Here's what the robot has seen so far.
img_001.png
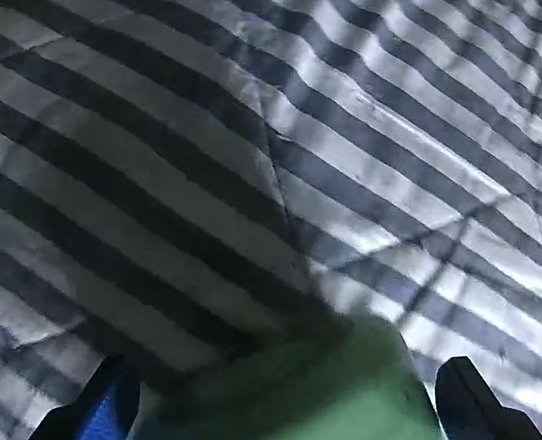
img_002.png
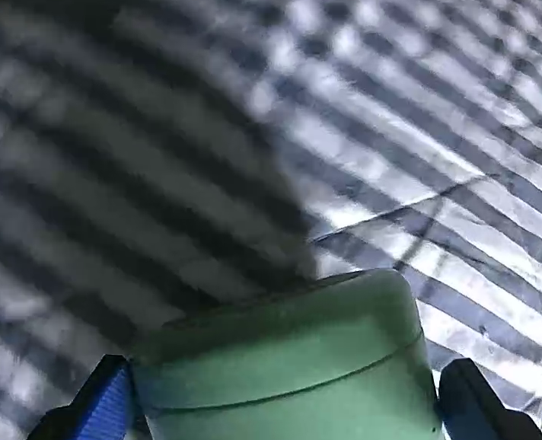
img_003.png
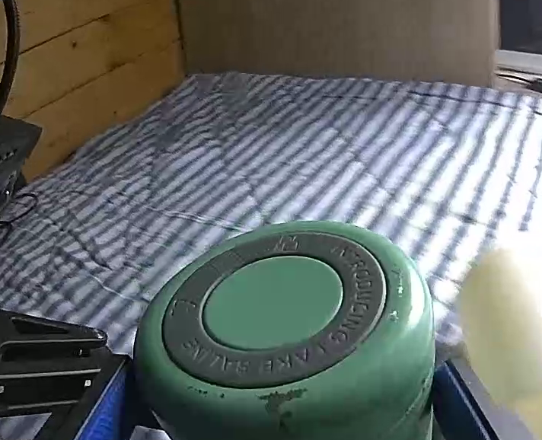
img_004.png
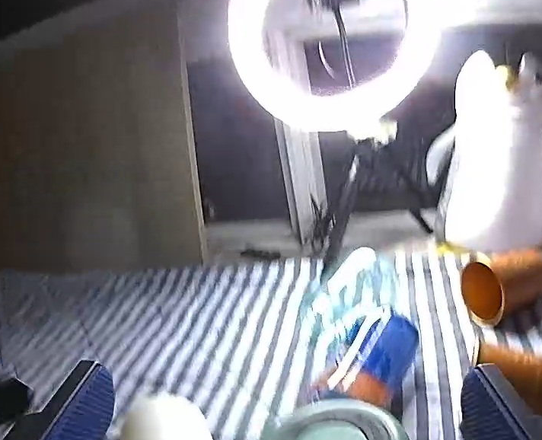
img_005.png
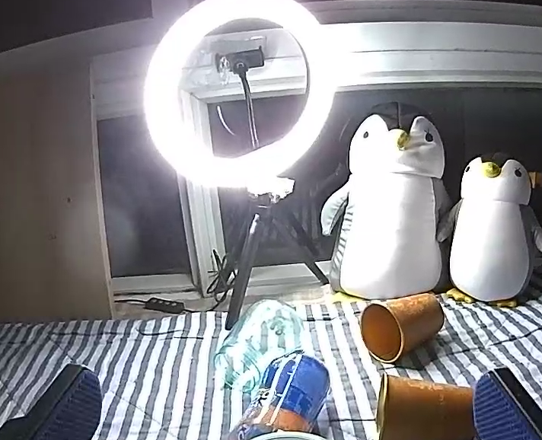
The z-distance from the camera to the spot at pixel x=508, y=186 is 23.0 inches.
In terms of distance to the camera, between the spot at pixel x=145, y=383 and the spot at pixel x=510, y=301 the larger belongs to the spot at pixel x=510, y=301.
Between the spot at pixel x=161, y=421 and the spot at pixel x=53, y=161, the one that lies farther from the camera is the spot at pixel x=53, y=161.
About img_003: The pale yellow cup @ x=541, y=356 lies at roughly 5.8 inches from the camera.
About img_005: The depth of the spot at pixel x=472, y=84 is 28.1 inches.
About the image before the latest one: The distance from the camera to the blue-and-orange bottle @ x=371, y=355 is 14.0 inches.
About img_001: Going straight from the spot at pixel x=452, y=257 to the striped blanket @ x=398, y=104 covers 2.4 inches.
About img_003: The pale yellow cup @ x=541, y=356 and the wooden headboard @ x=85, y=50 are 29.1 inches apart.
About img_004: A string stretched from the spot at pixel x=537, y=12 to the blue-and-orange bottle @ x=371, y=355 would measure 21.2 inches.
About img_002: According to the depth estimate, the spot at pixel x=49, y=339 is 5.4 inches from the camera.
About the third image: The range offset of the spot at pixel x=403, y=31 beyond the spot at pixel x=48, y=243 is 4.5 inches.
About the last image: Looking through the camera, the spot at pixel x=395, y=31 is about 25.9 inches away.
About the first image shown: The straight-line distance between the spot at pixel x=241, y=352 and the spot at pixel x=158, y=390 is 1.2 inches.
